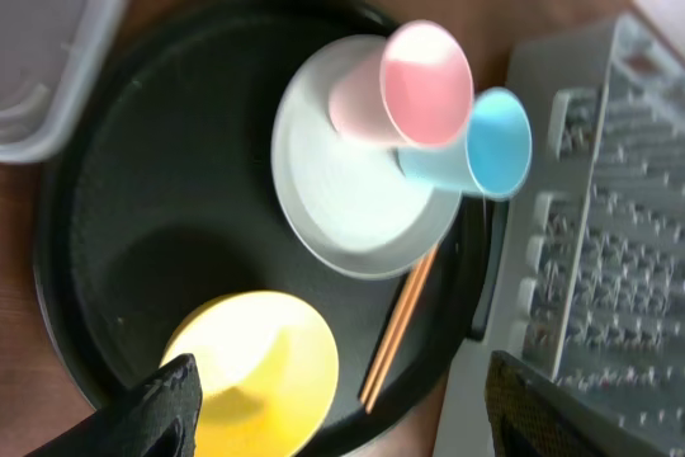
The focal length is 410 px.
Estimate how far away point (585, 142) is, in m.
0.359
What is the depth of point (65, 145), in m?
0.221
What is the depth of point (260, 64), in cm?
29.2
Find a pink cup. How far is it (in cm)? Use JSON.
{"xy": [400, 102], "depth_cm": 25.6}
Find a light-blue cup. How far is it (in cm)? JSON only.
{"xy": [450, 169], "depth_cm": 29.9}
